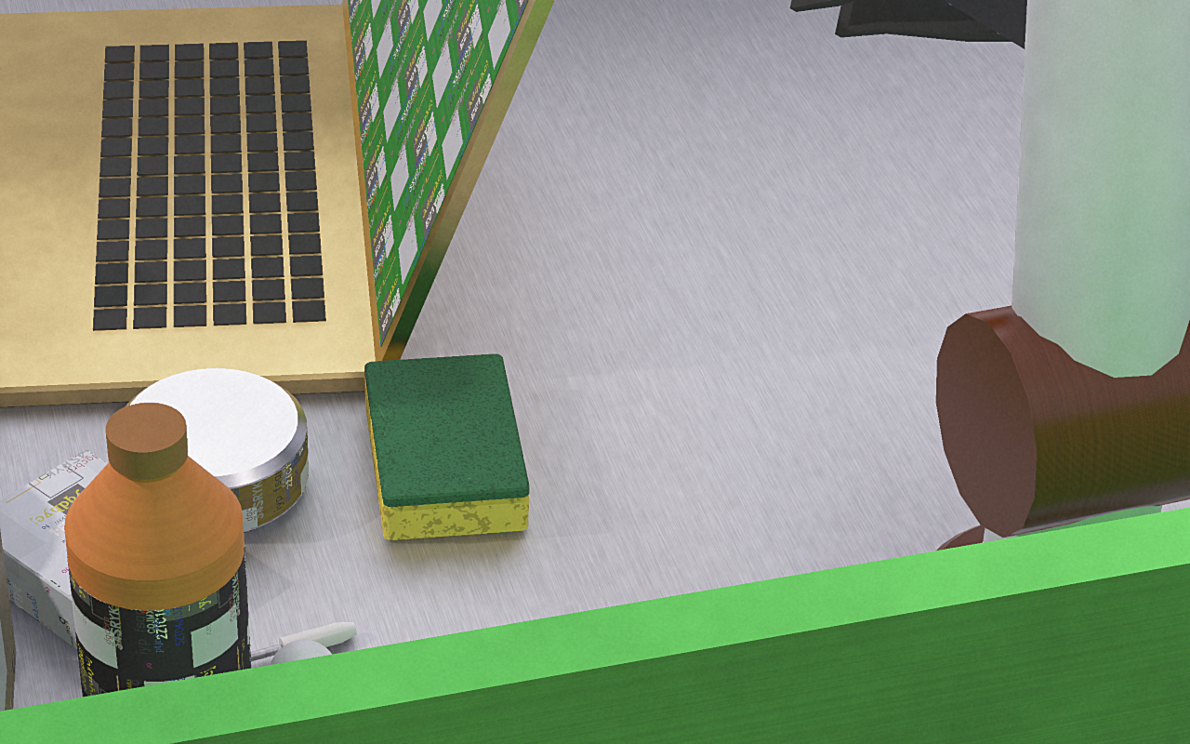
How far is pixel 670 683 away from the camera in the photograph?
65.2 centimetres

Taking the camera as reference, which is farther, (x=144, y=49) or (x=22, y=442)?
(x=144, y=49)

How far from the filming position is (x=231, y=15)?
1.517 m

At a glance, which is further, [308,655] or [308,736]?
[308,655]

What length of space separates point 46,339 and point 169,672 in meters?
0.290

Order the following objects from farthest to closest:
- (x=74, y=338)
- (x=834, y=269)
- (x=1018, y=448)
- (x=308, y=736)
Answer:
(x=834, y=269)
(x=74, y=338)
(x=1018, y=448)
(x=308, y=736)

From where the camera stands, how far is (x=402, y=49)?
136.1 cm

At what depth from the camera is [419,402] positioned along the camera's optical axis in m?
1.221

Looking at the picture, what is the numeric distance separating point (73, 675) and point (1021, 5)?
0.488 meters

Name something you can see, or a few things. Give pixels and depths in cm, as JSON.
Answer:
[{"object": "laptop", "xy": [237, 185], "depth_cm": 137.9}, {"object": "sponge", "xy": [445, 447], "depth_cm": 119.6}]

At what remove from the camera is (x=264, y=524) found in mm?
1190

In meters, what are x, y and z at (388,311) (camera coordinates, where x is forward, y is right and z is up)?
(1.264, -0.098, 0.029)

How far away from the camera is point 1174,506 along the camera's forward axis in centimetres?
122.4

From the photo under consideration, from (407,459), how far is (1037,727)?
528 millimetres

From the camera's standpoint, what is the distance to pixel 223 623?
1033 millimetres

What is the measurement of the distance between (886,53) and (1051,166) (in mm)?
561

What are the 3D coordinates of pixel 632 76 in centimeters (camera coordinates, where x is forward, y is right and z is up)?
(150.4, 2.1, 16.6)

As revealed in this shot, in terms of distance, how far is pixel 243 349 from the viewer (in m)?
1.271
